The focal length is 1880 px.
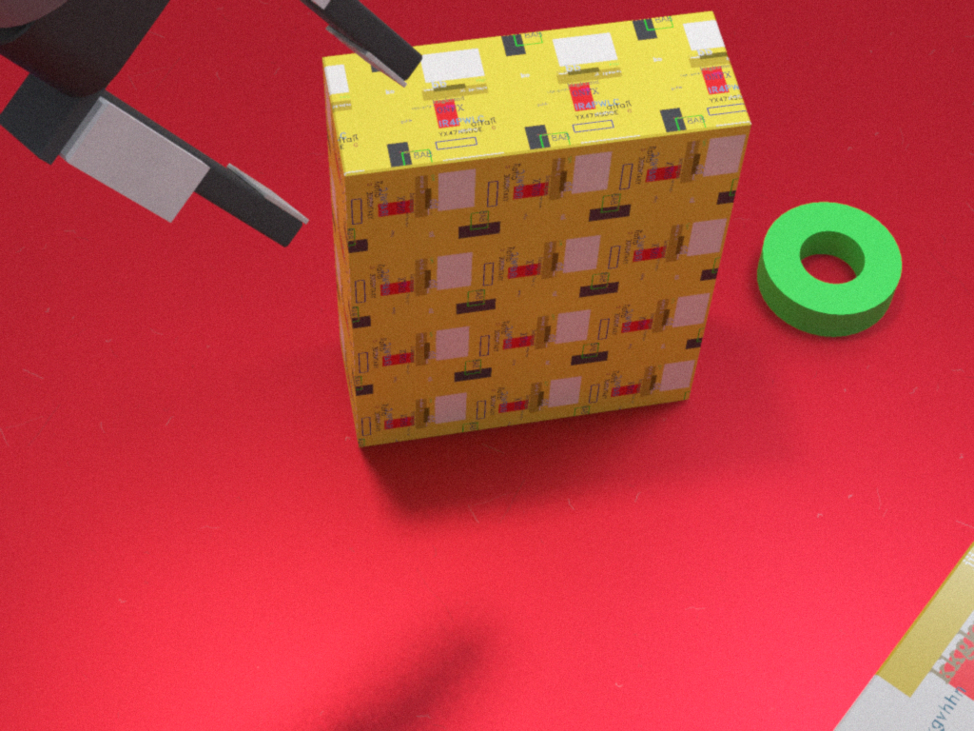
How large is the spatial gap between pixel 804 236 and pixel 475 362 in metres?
0.196

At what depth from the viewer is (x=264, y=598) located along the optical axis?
826 mm

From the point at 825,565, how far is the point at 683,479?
0.246 ft

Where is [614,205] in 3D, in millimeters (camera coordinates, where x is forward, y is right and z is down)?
(748, 51, -64)

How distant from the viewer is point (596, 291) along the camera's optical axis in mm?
798

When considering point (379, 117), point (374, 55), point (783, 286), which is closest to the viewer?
point (374, 55)

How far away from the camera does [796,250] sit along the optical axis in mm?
915

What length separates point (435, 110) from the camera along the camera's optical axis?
71.9cm

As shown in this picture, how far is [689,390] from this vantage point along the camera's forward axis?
2.892 feet

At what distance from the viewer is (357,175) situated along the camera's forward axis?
703 mm

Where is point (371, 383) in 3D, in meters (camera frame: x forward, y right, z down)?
(0.825, -0.051, 0.008)

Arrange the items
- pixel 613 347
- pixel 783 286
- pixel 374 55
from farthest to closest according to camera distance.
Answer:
pixel 783 286 > pixel 613 347 > pixel 374 55

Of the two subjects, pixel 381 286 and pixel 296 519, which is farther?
pixel 296 519

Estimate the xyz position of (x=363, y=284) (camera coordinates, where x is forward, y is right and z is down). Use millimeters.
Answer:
(761, -50, -33)

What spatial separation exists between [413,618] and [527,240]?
0.180 meters

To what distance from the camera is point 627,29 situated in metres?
0.745

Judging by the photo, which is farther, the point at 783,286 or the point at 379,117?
the point at 783,286

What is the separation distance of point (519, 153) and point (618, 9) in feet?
1.113

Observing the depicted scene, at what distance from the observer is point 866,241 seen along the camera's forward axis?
0.919m

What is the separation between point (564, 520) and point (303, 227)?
206mm

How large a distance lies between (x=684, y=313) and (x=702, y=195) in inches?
3.31

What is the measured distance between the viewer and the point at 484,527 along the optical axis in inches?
33.40
